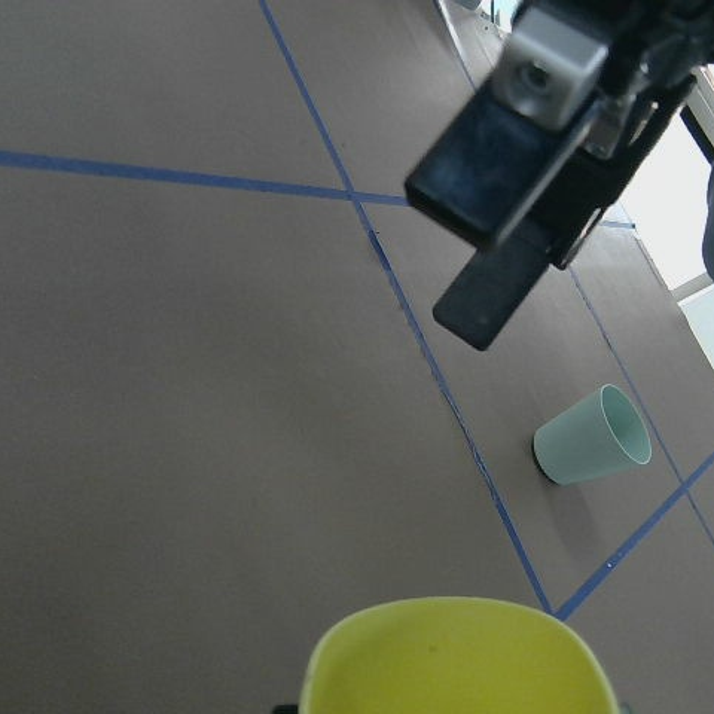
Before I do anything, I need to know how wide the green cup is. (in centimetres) 6.3 cm
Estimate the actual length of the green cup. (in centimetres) 9.6 cm
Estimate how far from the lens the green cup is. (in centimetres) 58.5 cm
